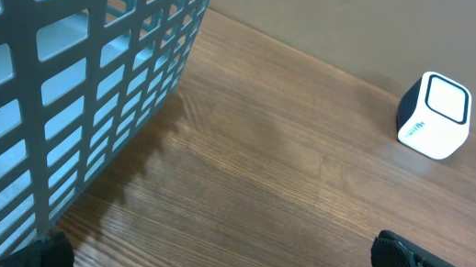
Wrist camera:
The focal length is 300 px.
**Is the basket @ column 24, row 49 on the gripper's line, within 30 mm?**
nope

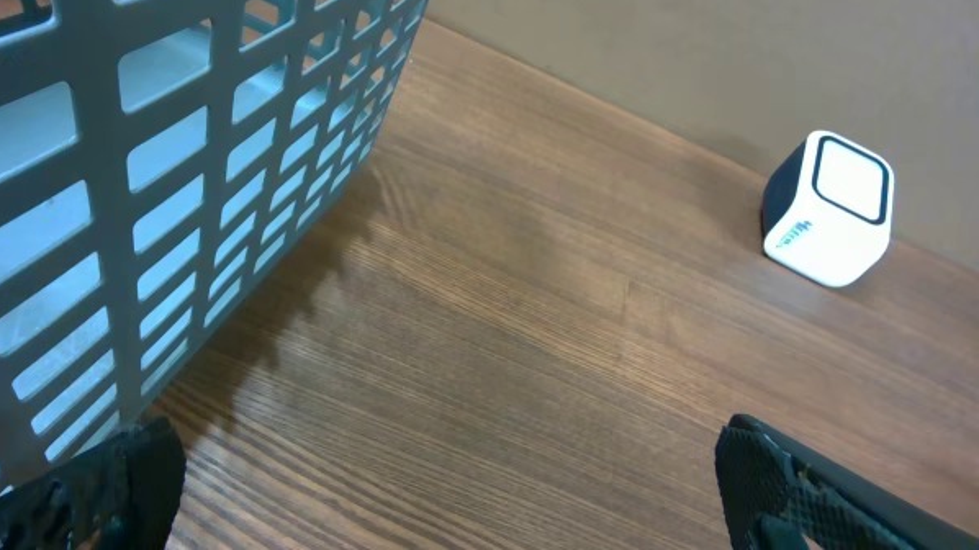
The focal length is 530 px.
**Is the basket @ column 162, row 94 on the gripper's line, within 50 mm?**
nope

